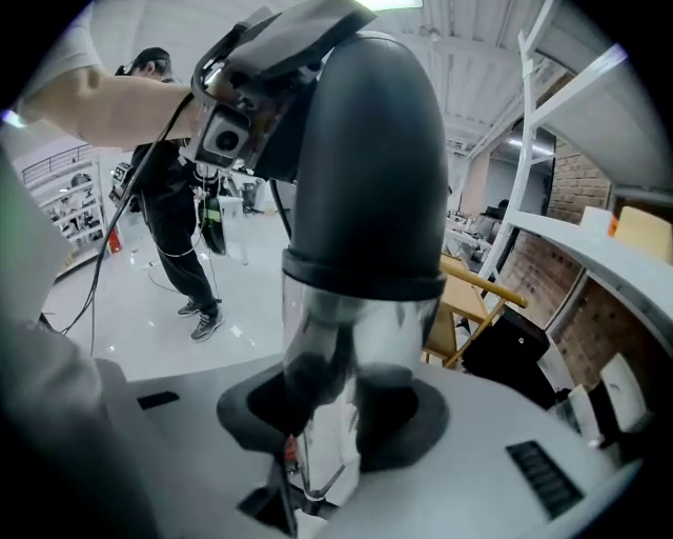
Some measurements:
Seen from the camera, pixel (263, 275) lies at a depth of one hundred sixty-one centimetres.
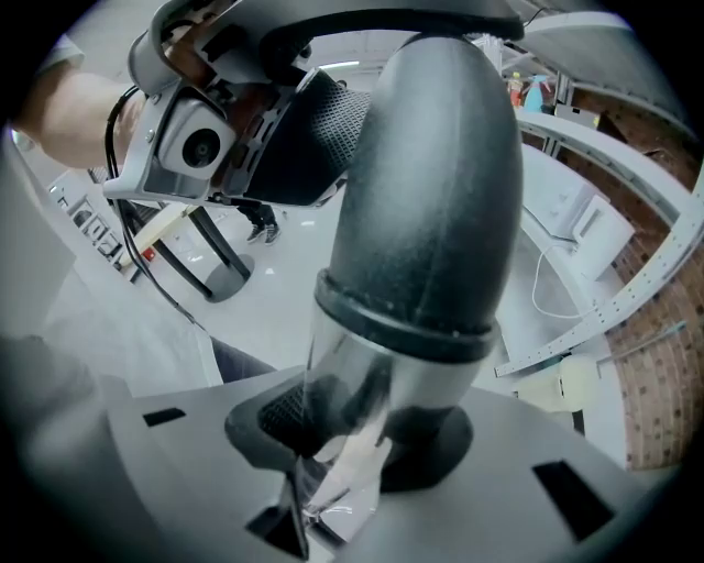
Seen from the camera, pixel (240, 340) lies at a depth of ninety-nine centimetres.
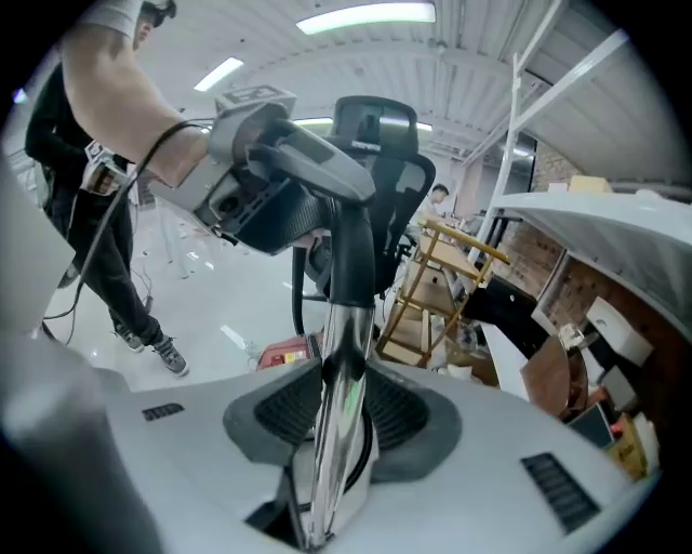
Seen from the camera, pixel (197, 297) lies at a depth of one hundred one centimetres.
